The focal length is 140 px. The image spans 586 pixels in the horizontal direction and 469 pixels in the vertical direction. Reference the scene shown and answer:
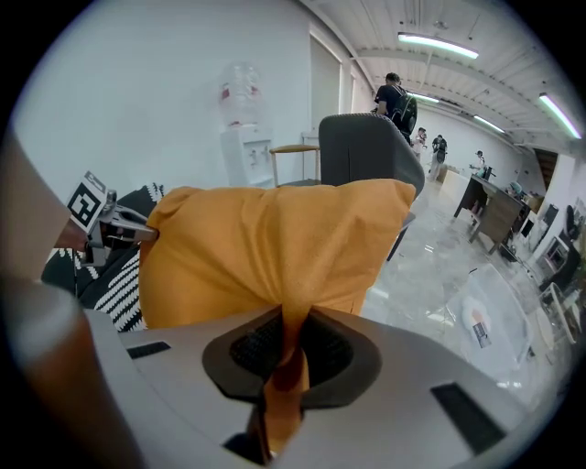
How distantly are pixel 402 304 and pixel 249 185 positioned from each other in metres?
1.335

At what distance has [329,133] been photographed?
1.382 feet

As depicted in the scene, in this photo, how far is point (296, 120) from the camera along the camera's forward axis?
1.422 meters

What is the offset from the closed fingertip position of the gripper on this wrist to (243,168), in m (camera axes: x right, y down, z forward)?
(-0.366, -0.536, 0.788)

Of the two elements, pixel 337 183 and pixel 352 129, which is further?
pixel 337 183

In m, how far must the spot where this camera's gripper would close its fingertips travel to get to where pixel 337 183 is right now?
0.549

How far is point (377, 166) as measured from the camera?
0.351m

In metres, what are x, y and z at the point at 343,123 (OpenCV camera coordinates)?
(0.152, -0.354, 0.352)

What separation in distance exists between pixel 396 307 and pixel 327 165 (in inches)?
35.14

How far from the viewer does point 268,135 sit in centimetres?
89.7

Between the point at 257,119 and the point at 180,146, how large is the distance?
0.574 meters

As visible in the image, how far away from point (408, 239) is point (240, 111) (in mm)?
1819

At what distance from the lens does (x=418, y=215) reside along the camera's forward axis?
1573 mm

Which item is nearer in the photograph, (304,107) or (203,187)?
(203,187)

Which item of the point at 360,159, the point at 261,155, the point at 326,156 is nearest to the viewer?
the point at 360,159

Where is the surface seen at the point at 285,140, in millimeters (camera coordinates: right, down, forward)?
(-121, -1117, 1435)

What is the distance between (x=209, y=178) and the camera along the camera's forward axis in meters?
0.952

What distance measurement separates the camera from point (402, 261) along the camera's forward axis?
95.6 cm

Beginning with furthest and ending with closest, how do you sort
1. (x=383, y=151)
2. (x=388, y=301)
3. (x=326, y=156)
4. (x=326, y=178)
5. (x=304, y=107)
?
(x=304, y=107), (x=388, y=301), (x=326, y=178), (x=326, y=156), (x=383, y=151)

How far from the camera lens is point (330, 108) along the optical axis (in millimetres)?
1961

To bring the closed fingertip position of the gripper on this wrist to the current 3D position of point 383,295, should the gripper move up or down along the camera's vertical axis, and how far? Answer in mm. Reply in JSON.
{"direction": "down", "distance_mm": 324}

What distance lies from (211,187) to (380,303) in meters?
1.473

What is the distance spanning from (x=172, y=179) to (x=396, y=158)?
1211 millimetres

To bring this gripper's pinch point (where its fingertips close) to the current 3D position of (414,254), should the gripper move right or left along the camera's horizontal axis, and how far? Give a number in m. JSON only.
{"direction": "right", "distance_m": 1.074}

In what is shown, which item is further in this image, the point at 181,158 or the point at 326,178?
the point at 181,158

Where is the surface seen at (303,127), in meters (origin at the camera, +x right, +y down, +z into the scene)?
(0.106, -1.441, 1.571)

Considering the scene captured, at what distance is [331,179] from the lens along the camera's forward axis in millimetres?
560
